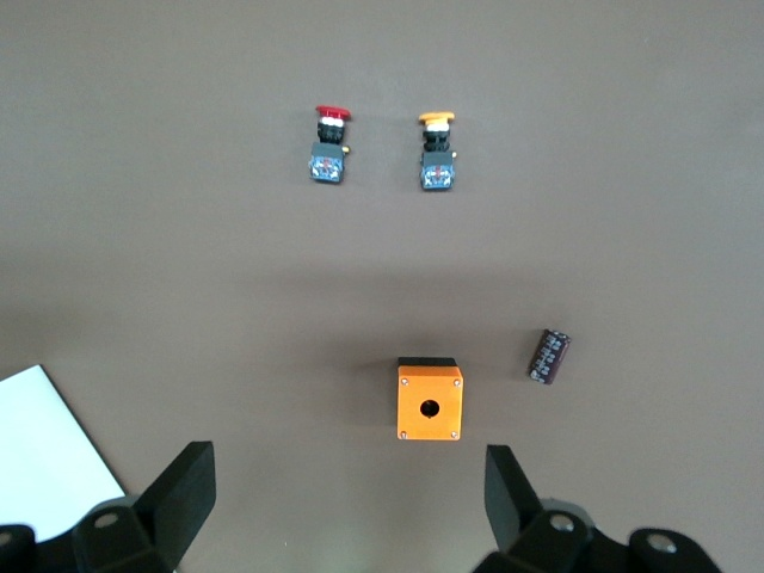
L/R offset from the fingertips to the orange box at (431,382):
0.07 meters right
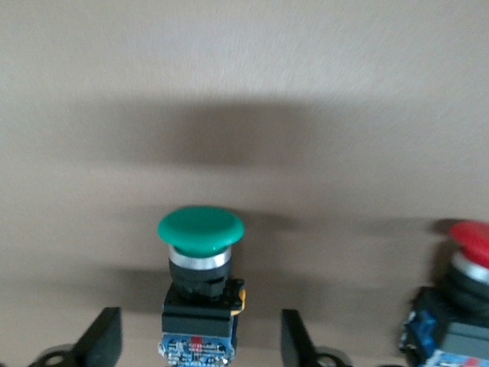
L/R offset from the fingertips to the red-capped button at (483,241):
0.12 meters right
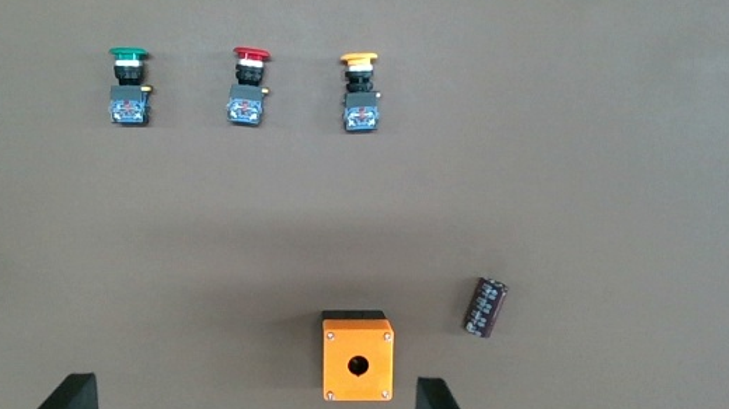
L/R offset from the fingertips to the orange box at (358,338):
0.08 meters right
